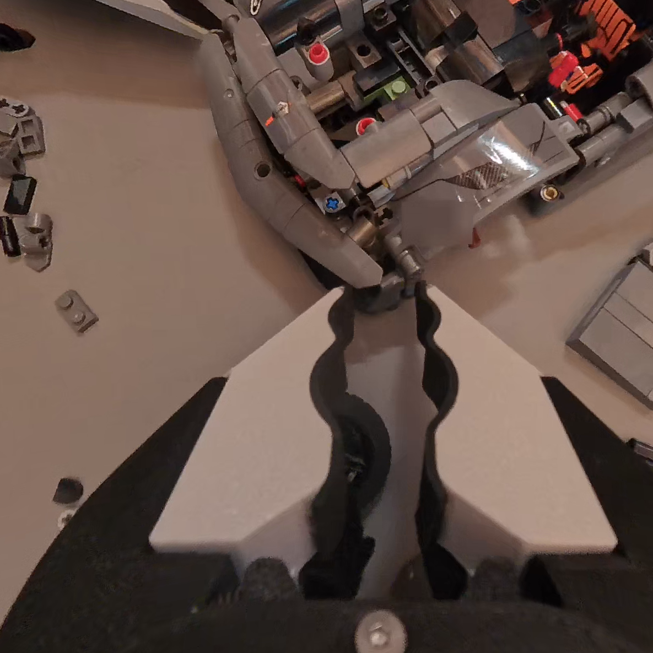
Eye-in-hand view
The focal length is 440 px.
quick check: the spot at pixel (55,290) or the spot at pixel (481,81) closer to cam? Tell me briefly.
=> Looks like the spot at pixel (481,81).
Would you say the spot at pixel (481,464) is behind the car at (457,76), depth-wise, from the camera's view?
=> no
Which sits in front relative to the camera, the spot at pixel (153,442) or the spot at pixel (401,394)? Tell me briefly.
=> Closer: the spot at pixel (153,442)
How far back from the grey block assembly at (640,328) is the spot at pixel (26,118) along the optical axis, in inches? Tell me briefly.
=> Approximately 2.3 inches.
Tell me the distance from the camera to the spot at pixel (155,10). Measure in inches. Tell me briefly.
=> I'd estimate 7.1 inches.
Based on this photo, what's the distance between the grey block assembly at (640,328) and the spot at pixel (481,81), in inches? Tell me briefly.
=> My estimate is 4.1 inches.
dist the spot at pixel (155,10) to the spot at pixel (481,464), in inches? Tell me briefly.
=> Around 7.9 inches.
